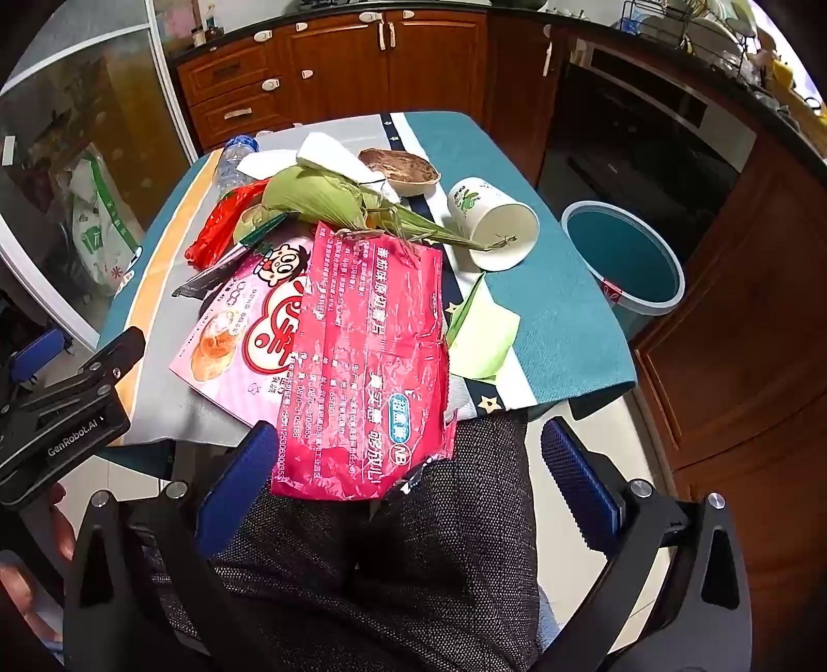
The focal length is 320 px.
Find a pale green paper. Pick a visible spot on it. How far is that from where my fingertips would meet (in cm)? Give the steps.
Where the fingertips would meet: pixel (412, 422), depth ≈ 12.9 cm
Pale green paper: pixel (484, 339), depth ≈ 24.4 cm
Forward = object depth - fingertip depth = 24.4 - 12.9 = 11.5 cm
Right of the fingertips ≈ 5.7 cm
Down from the fingertips ≈ -3.3 cm
Distance = sqrt(forward^2 + right^2 + down^2) = sqrt(11.5^2 + 5.7^2 + (-3.3)^2) = 13.3 cm
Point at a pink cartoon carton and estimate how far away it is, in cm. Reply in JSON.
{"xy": [236, 355], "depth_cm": 19.2}
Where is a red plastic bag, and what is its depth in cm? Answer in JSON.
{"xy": [366, 386], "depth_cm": 19.6}
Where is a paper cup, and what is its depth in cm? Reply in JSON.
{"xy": [484, 213], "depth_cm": 24.1}
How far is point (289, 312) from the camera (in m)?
0.209
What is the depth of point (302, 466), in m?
0.158
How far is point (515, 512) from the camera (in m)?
0.187
